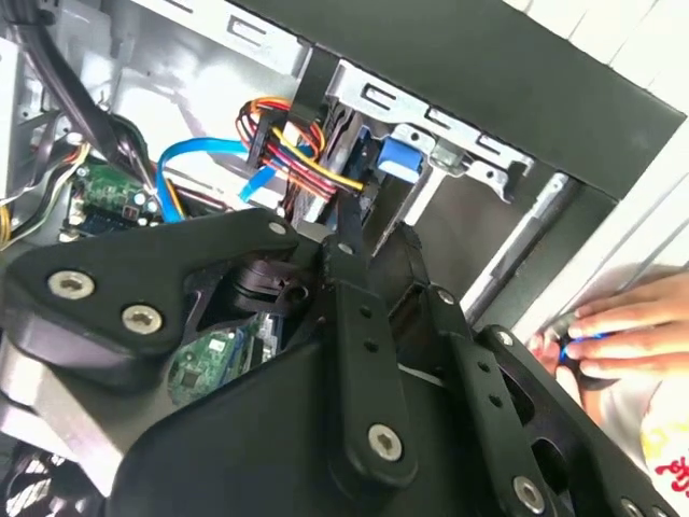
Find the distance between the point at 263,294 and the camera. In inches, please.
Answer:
4.2 in
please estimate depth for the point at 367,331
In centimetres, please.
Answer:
8.5 cm
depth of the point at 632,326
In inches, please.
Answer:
14.5 in
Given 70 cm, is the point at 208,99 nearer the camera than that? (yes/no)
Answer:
Yes
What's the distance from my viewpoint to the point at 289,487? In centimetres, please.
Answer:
5.8 cm
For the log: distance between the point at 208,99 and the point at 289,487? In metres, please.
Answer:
0.295 m
